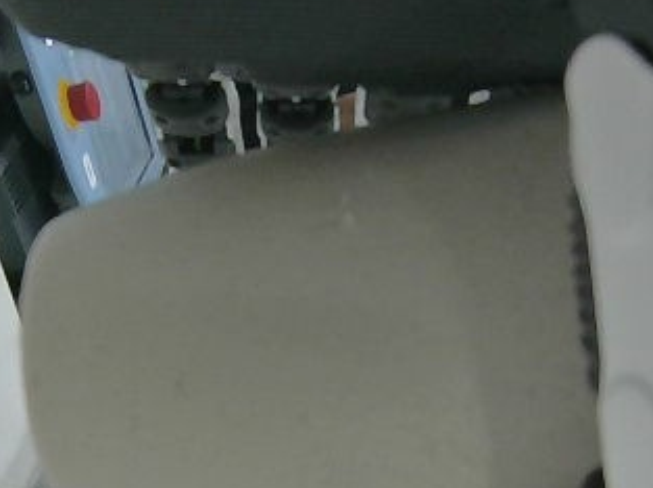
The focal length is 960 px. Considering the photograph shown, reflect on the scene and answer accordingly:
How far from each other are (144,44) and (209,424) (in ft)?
0.14

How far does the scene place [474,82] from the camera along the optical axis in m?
0.10

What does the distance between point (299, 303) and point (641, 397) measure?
0.04m

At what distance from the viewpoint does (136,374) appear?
0.11 metres

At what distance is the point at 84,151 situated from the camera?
0.71m

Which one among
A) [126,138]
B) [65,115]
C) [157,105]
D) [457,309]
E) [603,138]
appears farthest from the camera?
[126,138]

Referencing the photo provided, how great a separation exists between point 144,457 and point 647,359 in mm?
61

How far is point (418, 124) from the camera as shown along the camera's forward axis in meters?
0.12

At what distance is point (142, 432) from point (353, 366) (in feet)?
0.09

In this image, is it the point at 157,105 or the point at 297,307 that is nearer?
the point at 297,307

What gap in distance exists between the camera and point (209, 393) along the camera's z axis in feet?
0.36

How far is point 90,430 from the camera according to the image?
117 millimetres

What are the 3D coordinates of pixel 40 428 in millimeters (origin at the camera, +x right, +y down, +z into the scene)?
(-37, 24, 121)

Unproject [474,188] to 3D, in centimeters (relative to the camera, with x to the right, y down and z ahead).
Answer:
(1.6, -0.6, 10.6)

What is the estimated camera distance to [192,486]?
0.11m

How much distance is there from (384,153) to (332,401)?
0.03 metres

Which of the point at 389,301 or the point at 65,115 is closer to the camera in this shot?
the point at 389,301

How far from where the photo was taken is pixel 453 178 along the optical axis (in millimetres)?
107

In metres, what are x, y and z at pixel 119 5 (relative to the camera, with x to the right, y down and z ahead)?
(-0.019, -0.022, 0.090)

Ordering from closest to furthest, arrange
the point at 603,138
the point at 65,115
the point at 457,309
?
1. the point at 603,138
2. the point at 457,309
3. the point at 65,115

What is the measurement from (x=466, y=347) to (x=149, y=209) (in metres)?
0.05

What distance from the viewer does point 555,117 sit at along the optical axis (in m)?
0.11

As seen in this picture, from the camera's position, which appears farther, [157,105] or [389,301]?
[157,105]
